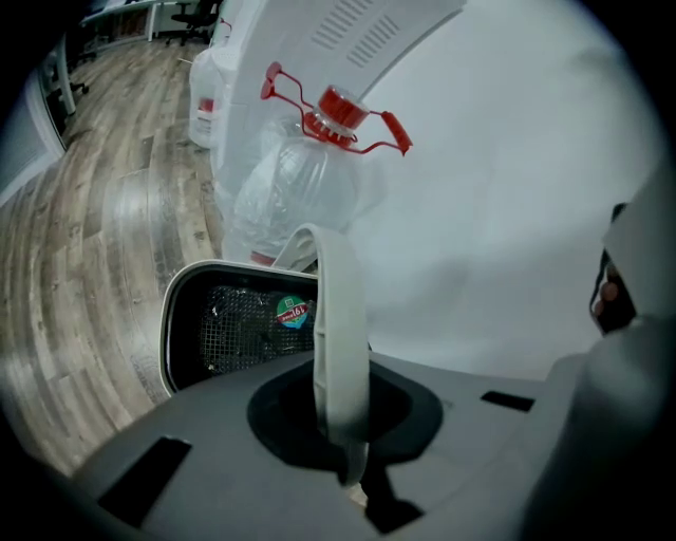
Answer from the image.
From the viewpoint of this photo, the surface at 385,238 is 38.9 cm away.
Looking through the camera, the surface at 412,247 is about 34.2 cm away.
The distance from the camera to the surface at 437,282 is 32.0 cm.
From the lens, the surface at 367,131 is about 30.7 cm away.
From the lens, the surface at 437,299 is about 33.0 cm away.
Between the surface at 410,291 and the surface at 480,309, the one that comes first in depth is the surface at 480,309.
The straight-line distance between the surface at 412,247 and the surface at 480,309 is 19.9 cm.
